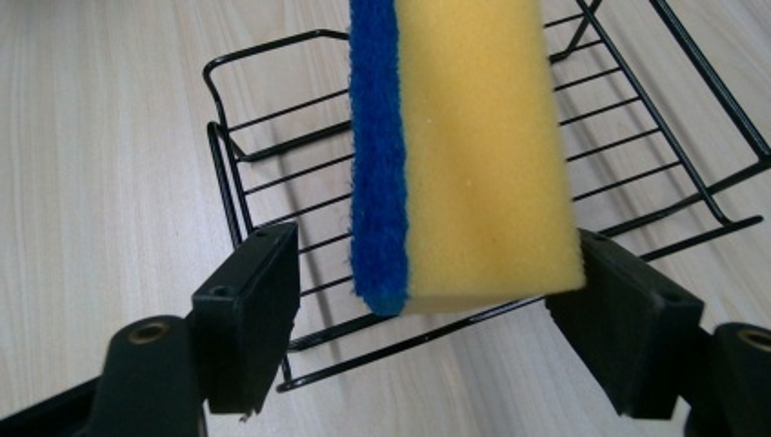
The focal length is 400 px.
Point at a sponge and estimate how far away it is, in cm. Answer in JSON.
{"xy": [464, 241], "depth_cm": 6.0}
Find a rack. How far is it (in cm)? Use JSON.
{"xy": [279, 157], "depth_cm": 22.6}
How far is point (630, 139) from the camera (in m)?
0.211
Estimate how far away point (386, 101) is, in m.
0.068
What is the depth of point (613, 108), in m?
0.220
